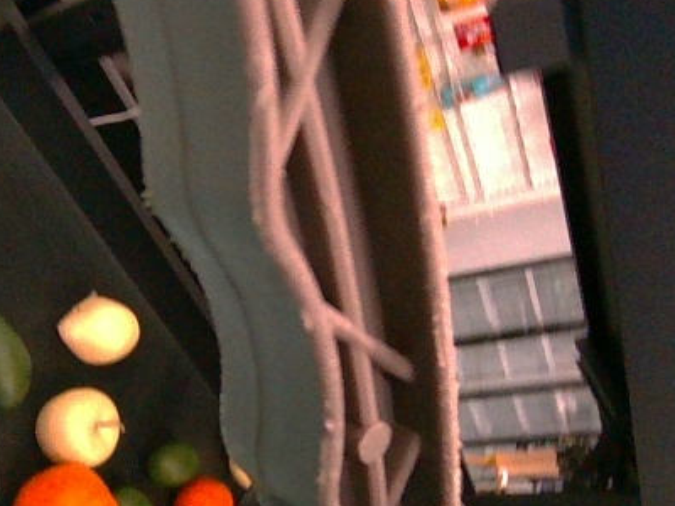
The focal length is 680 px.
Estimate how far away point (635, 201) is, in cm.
28.0
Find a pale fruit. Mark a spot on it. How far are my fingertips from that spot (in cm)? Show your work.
Where the fingertips would meet: at (331, 448), depth ~ 10.2 cm
Pale fruit: at (80, 425), depth ~ 68.7 cm
Ahead = object depth - fingertip depth = 68.7 - 10.2 = 58.5 cm
Right of the fingertips ~ -20.5 cm
Down from the fingertips ~ 10.1 cm
Distance = sqrt(ahead**2 + right**2 + down**2) = sqrt(58.5**2 + (-20.5)**2 + 10.1**2) = 62.8 cm
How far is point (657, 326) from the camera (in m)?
0.321
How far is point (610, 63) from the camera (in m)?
0.244
